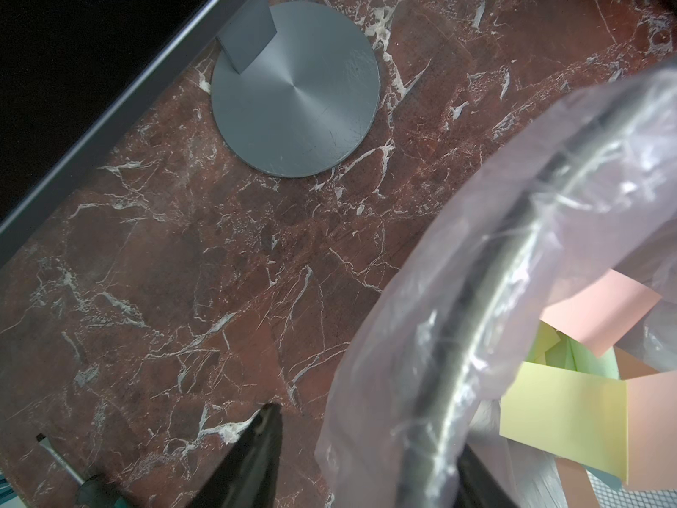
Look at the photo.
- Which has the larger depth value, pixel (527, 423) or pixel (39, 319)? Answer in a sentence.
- I'd go with pixel (39, 319).
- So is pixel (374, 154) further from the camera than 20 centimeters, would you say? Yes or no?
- yes
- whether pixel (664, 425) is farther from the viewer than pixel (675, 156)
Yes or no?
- yes
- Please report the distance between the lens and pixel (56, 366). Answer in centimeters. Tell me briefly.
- Roughly 34.7 centimeters from the viewpoint.
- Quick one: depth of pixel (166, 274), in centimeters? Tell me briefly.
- Around 34.3 centimeters.
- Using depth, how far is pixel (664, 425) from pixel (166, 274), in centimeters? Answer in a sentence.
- They're about 43.8 centimeters apart.
